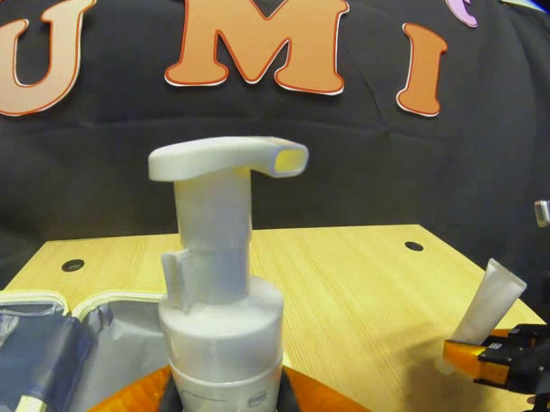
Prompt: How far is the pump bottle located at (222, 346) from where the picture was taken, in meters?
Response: Estimated at 0.080 m.

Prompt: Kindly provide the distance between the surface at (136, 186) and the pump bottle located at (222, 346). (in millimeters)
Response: 580 mm or so.

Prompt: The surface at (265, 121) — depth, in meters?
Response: 0.597 m.

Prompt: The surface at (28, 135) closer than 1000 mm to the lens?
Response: Yes

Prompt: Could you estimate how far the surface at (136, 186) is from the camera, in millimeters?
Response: It's 576 mm away.

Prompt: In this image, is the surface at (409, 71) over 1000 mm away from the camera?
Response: No

